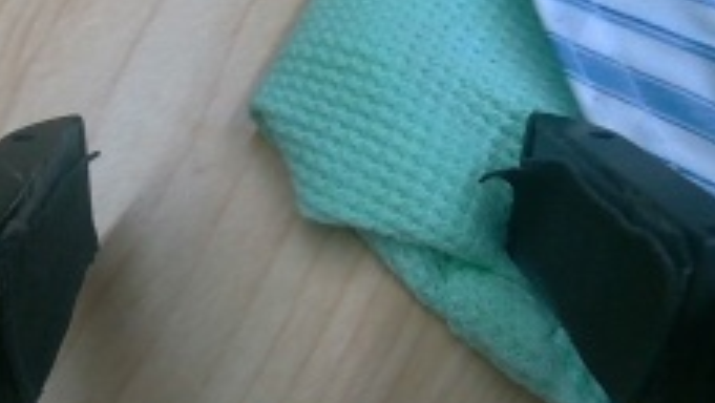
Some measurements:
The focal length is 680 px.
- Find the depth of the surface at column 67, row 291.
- about 8.1 cm
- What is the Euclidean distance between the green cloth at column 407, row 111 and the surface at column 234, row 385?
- about 4.7 cm
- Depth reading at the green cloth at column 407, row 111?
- about 9.6 cm
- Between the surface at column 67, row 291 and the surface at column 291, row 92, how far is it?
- about 4.2 cm
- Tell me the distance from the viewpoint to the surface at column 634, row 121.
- about 10.7 cm
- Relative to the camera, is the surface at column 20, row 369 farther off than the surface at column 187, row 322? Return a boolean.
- false
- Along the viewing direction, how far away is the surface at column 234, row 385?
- about 10.0 cm
